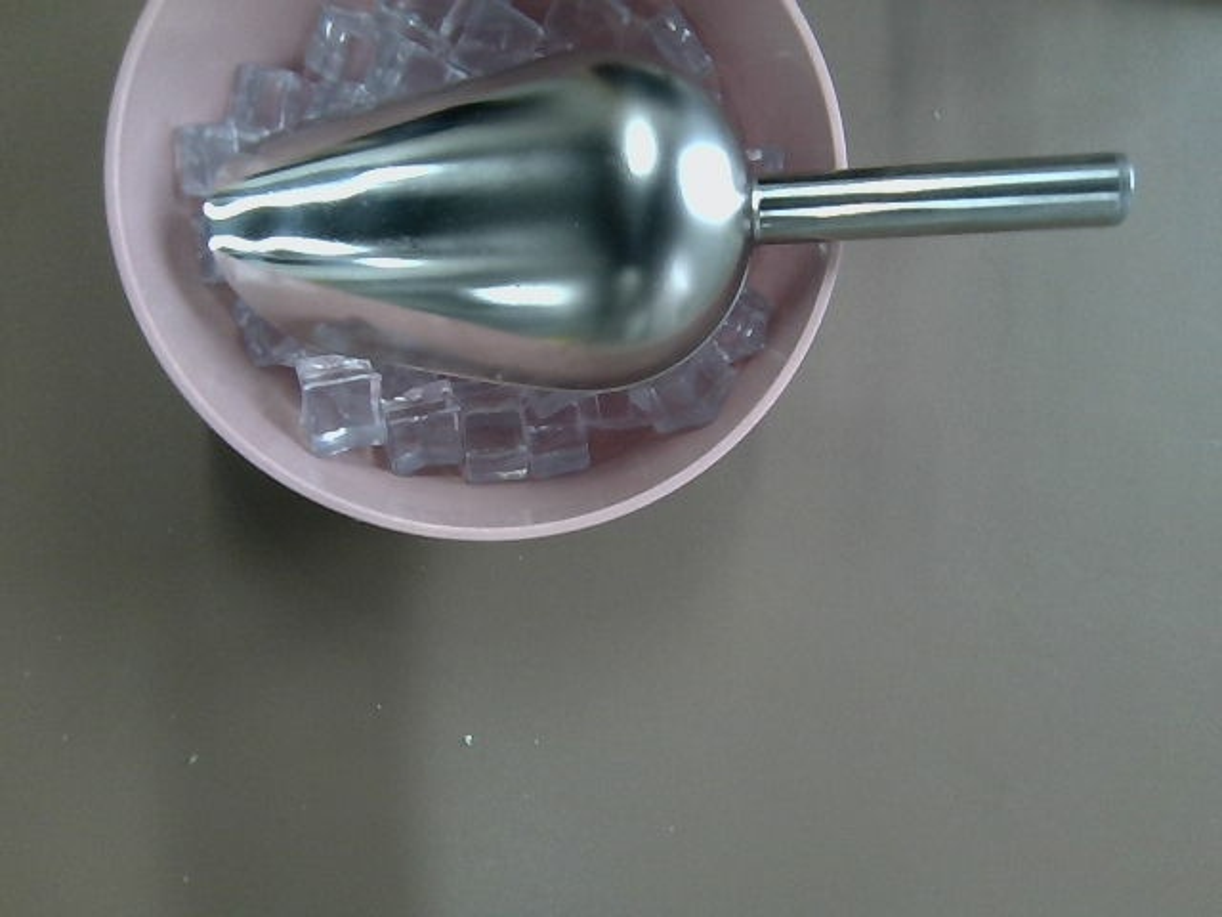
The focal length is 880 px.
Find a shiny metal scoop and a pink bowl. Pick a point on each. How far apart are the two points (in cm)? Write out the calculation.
Shiny metal scoop: pixel (548, 220), depth ≈ 22.9 cm
Pink bowl: pixel (188, 46), depth ≈ 24.6 cm
Offset in the image plane ≈ 11.6 cm
Depth offset = 24.6 - 22.9 = 1.7 cm
Distance = sqrt(offset in the image plane^2 + depth offset^2) = sqrt(11.6^2 + 1.7^2) = 11.7 cm
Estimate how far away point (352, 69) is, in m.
0.273
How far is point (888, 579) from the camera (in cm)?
34.7
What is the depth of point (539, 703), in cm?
33.3
